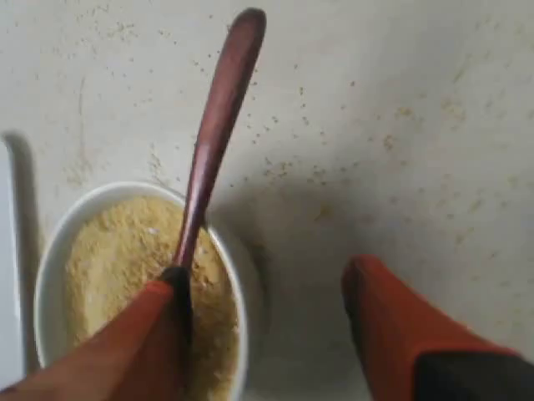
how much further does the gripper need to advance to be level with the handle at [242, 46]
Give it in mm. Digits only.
41
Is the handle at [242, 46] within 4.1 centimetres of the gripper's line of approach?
no
